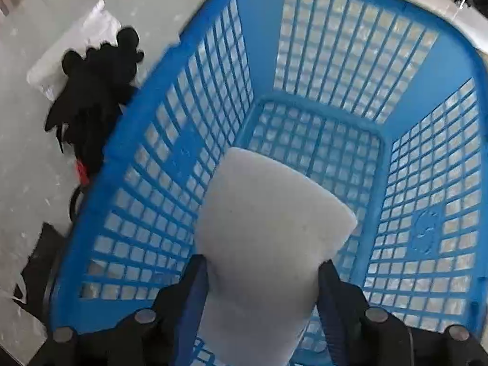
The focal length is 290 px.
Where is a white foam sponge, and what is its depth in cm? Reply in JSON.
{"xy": [268, 232], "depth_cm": 10.5}
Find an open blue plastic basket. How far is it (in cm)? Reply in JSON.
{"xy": [351, 64], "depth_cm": 20.4}
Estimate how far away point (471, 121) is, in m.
0.131
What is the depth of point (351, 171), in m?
0.241
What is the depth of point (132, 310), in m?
0.138
